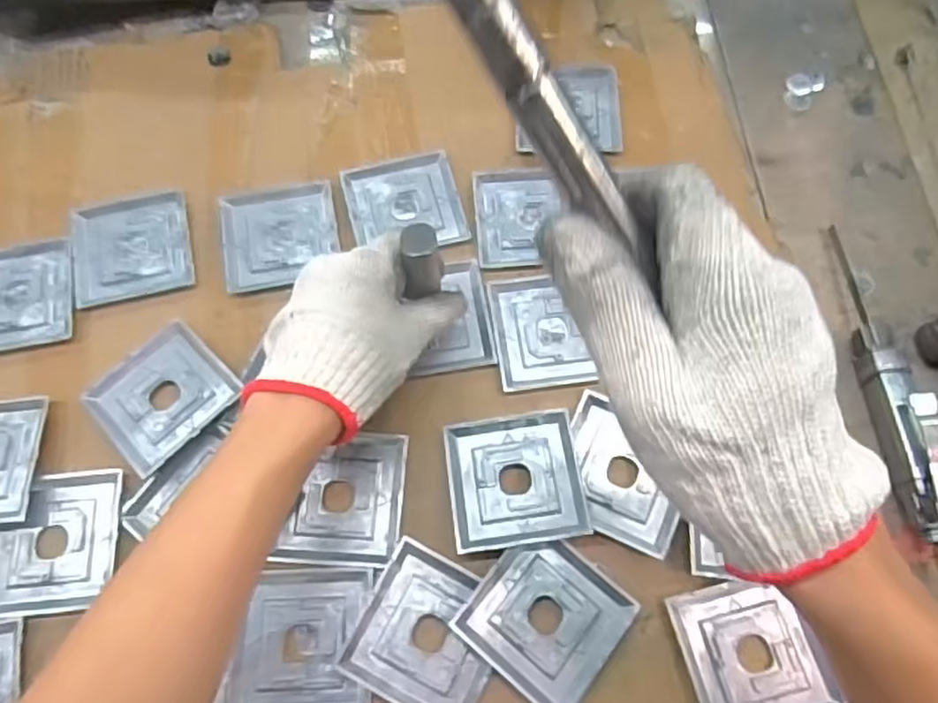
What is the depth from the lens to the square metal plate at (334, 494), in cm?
46.8
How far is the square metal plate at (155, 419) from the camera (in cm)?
49.3
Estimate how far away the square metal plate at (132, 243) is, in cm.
54.7
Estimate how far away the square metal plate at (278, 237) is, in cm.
55.1
